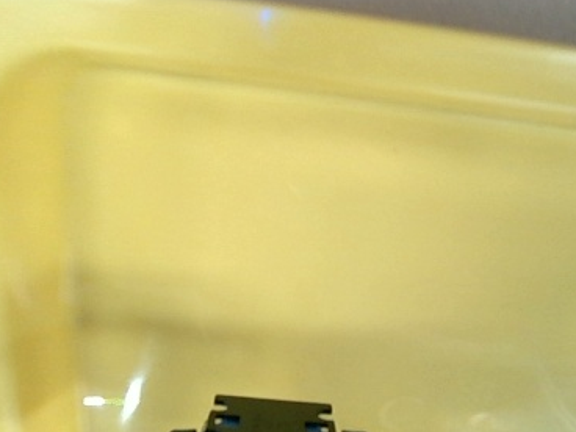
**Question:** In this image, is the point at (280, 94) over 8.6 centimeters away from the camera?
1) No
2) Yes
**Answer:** 2

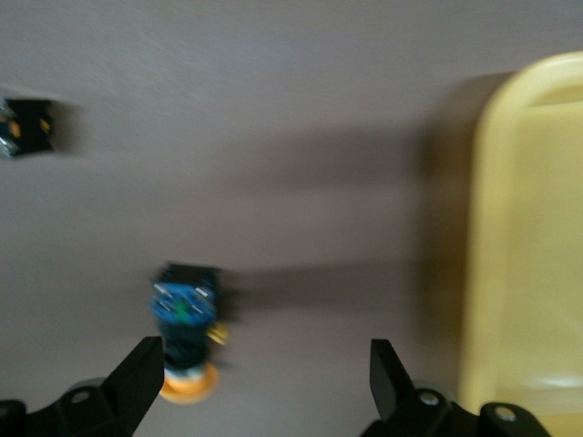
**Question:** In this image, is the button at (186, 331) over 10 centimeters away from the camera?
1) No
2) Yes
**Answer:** 2

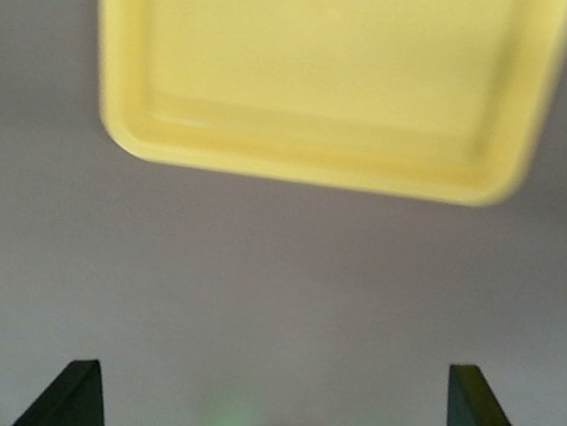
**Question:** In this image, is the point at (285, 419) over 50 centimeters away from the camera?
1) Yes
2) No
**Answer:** 1

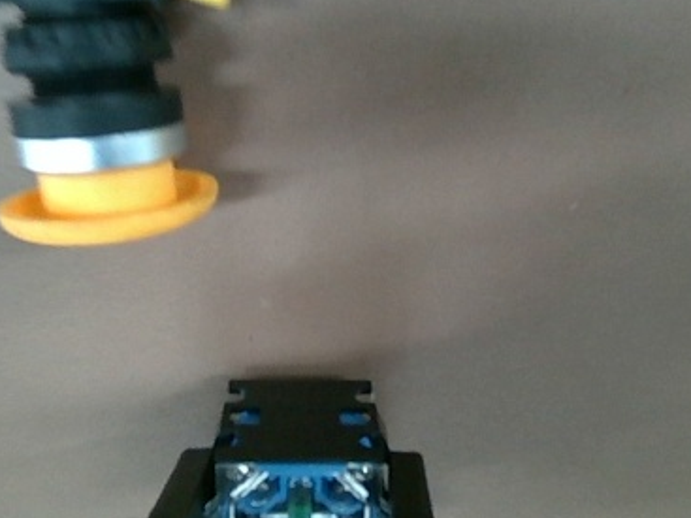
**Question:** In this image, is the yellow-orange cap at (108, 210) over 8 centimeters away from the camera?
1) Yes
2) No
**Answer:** 1

